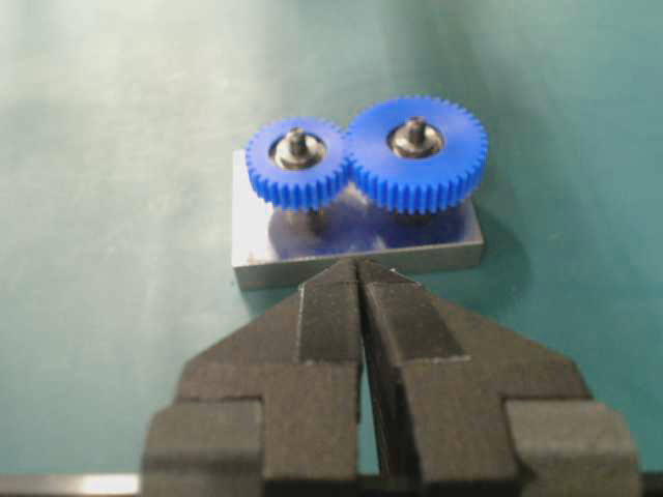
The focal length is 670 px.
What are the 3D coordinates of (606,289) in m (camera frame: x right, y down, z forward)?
(0.166, 0.018, 0.401)

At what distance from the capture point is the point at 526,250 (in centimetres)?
42.0

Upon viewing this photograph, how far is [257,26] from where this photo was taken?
1.932 feet

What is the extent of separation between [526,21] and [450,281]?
290 millimetres

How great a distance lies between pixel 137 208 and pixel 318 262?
0.475 feet

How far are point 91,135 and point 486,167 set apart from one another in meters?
0.29

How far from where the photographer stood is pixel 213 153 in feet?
1.61

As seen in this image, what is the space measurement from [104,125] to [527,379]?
1.598 ft

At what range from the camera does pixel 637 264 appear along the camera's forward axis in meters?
0.41

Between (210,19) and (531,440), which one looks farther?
(210,19)

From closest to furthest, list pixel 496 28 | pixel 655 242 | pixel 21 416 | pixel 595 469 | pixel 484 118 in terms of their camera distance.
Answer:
pixel 595 469, pixel 21 416, pixel 655 242, pixel 484 118, pixel 496 28

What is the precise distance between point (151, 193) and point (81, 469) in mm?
196

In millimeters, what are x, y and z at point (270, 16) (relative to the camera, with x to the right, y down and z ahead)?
(-50, -216, 599)

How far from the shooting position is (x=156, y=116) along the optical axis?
0.52 m

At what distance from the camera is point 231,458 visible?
7.4 centimetres

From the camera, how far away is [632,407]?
13.90 inches

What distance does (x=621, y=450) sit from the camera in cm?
7.4

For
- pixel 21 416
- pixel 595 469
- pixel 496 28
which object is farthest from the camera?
pixel 496 28

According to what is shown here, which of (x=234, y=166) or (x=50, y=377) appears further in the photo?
(x=234, y=166)

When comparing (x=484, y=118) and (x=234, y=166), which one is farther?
(x=484, y=118)

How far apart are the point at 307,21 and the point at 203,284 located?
0.951 ft

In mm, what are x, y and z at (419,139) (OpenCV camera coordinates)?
(52, -68, 384)

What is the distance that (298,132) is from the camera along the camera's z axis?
1.241 feet
